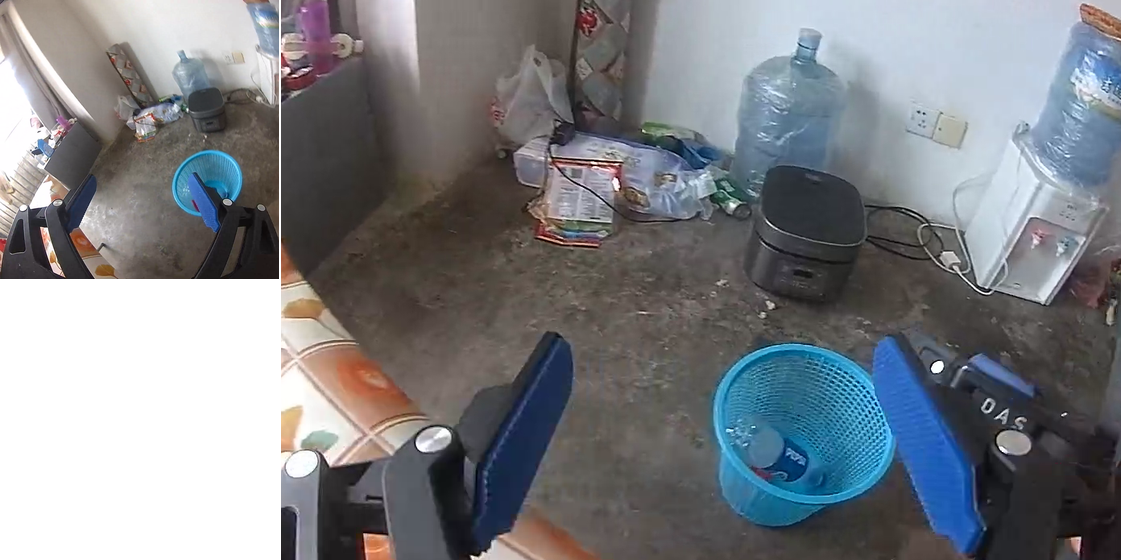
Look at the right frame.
(1) Hey, how wide's the dark rice cooker at pixel (806, 245)?
(a) 22.9 cm (b) 14.2 cm
Solution: (a) 22.9 cm
(2) hey which is further back, the patterned bed at pixel (315, 403) or the dark rice cooker at pixel (806, 245)
(a) the dark rice cooker (b) the patterned bed
Solution: (a) the dark rice cooker
